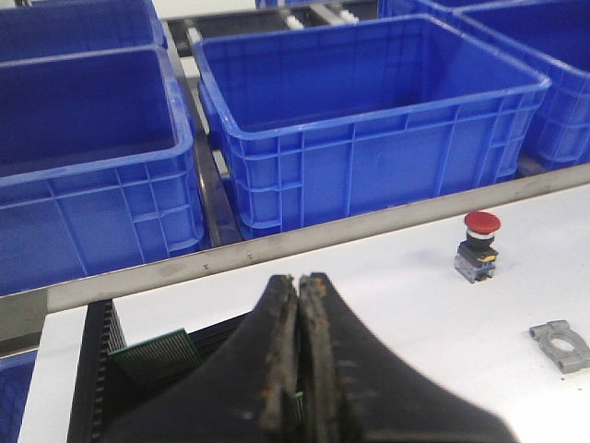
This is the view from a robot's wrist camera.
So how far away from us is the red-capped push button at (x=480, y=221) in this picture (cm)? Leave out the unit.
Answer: 50.9
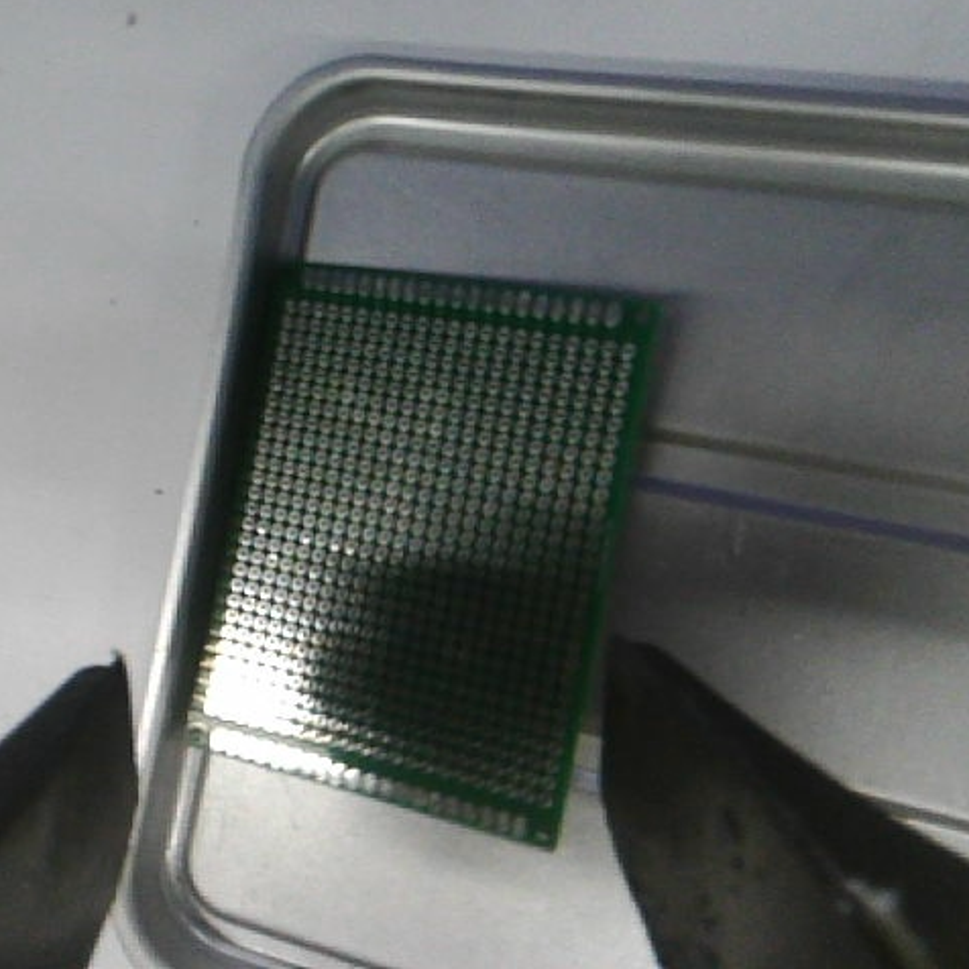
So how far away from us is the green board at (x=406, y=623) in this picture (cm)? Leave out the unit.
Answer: 15.8
